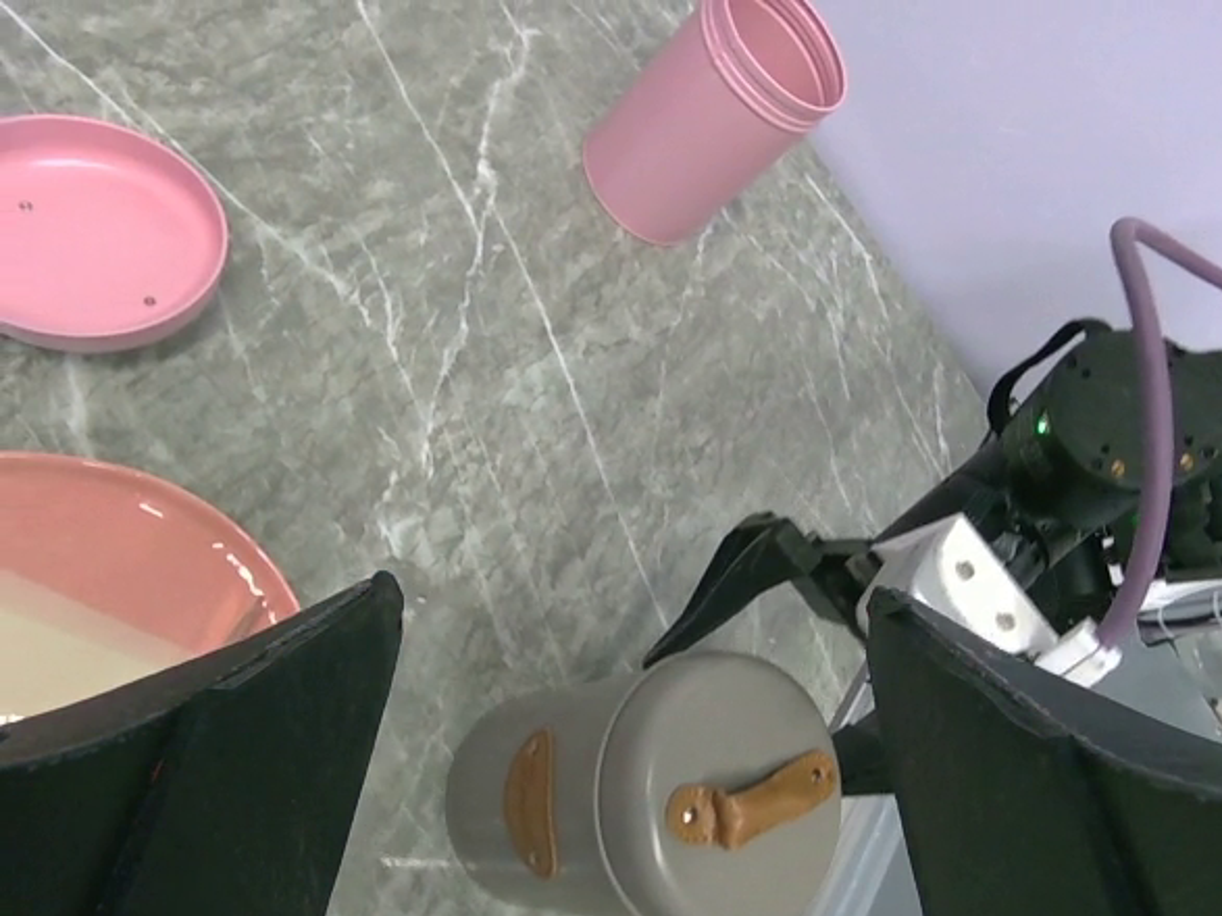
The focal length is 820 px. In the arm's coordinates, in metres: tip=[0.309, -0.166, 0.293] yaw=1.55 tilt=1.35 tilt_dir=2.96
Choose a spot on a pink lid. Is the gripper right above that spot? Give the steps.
Pink lid: at (113, 227)
Where the gripper would land: (287, 747)
Gap right in the image ≈ -0.122 m
Gap up in the image ≈ 0.218 m
Image right, in the arm's axes = (cos(yaw), sin(yaw)) = (cos(1.55), sin(1.55)) = (0.021, 1.000)
Image up, in the arm's axes = (-sin(yaw), cos(yaw)) = (-1.000, 0.021)
Move = gap right * image right + gap up * image up = -0.122 * (0.021, 1.000) + 0.218 * (-1.000, 0.021) = (-0.221, -0.117) m
Goal = tip + move = (0.309, -0.166) + (-0.221, -0.117) = (0.088, -0.283) m
Distance to move = sqrt((-0.221)^2 + (-0.117)^2) = 0.250 m
Lined up (within 0.02 m)? 0.250 >= 0.02, so no
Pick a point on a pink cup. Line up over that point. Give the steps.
Pink cup: at (746, 78)
Where the gripper would land: (287, 747)
Gap right in the image ≈ 0.149 m
Gap up in the image ≈ 0.376 m
Image right, in the arm's axes = (cos(yaw), sin(yaw)) = (cos(1.55), sin(1.55)) = (0.021, 1.000)
Image up, in the arm's axes = (-sin(yaw), cos(yaw)) = (-1.000, 0.021)
Move = gap right * image right + gap up * image up = 0.149 * (0.021, 1.000) + 0.376 * (-1.000, 0.021) = (-0.373, 0.157) m
Goal = tip + move = (0.309, -0.166) + (-0.373, 0.157) = (-0.064, -0.009) m
Distance to move = sqrt((-0.373)^2 + 0.157^2) = 0.405 m
Lined up before moving (within 0.02 m)? 0.405 >= 0.02, so no
